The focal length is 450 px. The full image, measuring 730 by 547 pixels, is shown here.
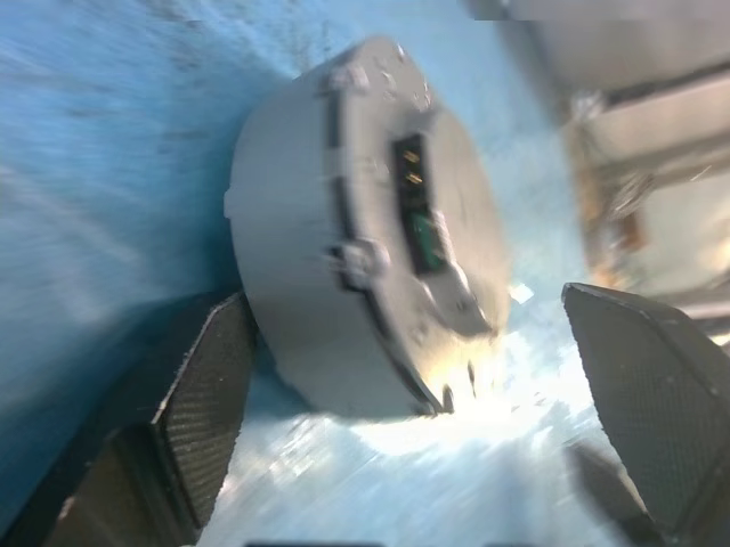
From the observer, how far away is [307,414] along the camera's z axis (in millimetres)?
110

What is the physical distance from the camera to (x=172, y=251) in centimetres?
8.9

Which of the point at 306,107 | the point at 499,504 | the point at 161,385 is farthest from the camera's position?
the point at 499,504

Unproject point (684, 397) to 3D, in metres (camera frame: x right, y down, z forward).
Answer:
(0.048, 0.019, 0.067)

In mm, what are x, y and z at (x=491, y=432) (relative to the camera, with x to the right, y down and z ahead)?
(57, 72, 203)

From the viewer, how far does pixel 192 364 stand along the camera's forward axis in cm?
6.7

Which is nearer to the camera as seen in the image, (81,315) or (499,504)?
(81,315)

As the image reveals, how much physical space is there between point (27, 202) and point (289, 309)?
0.04 meters

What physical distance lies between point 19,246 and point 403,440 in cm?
11.4

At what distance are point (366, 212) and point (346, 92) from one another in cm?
2.4

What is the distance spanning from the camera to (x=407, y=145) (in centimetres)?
8.7

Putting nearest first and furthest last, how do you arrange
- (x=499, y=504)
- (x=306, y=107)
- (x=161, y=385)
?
(x=161, y=385) → (x=306, y=107) → (x=499, y=504)

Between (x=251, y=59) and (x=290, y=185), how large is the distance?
5.6cm

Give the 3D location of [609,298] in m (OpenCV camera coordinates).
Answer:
(0.048, 0.005, 0.088)

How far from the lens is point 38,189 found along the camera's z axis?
6.9 centimetres

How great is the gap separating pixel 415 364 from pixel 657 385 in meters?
0.04

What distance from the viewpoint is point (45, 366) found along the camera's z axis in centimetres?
6.8

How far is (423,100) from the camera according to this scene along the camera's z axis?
0.11 m

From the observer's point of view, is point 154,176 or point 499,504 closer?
point 154,176

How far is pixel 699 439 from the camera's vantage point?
0.07m

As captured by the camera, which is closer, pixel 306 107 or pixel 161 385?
pixel 161 385

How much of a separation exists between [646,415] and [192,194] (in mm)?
95

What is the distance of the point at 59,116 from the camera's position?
0.242 ft
